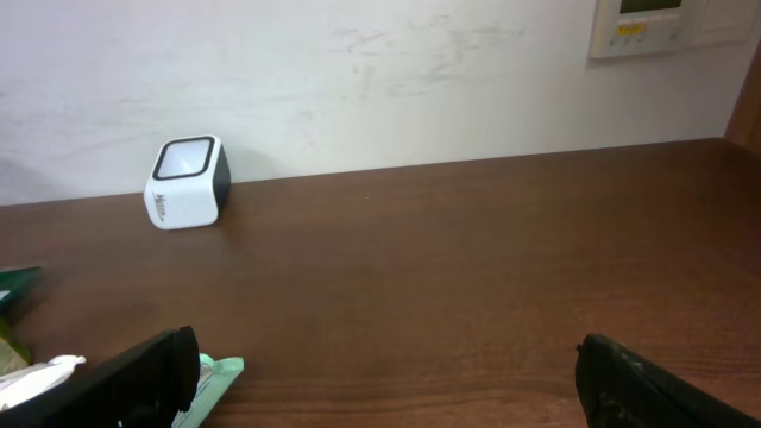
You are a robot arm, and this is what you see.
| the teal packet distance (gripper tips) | 235 mm |
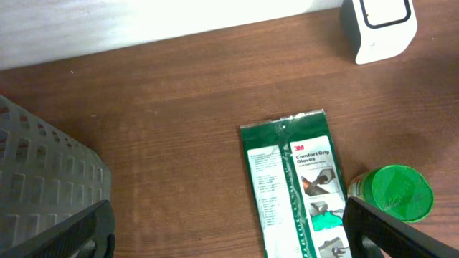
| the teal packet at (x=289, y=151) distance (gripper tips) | 293 mm |
